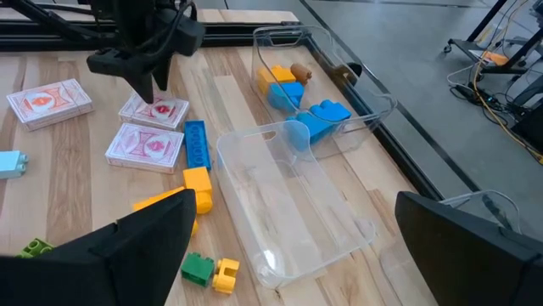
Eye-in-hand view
For alignment with the small blue toy at (13, 160), what lateral step should the arm take in millimeters? left: 337
Is the blue brick at (198, 160) within a radius of 200 millimetres around the gripper fingertips? Answer yes or no. No
How far in front of the end effector tip, along its axis, is the small blue toy at (13, 160) in millimeters? Number only. 226
